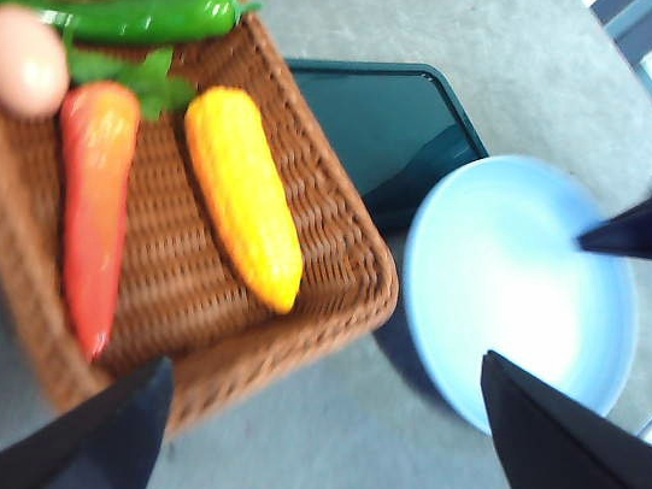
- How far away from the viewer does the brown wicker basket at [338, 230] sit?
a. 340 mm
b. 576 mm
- a.
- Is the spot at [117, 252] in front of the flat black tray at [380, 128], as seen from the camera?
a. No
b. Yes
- b.
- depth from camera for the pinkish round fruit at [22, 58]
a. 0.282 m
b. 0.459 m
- a.
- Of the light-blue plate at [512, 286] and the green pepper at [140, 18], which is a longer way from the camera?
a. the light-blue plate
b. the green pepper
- a.
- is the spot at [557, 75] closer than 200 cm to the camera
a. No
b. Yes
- b.
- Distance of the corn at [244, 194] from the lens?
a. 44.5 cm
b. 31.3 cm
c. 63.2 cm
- b.
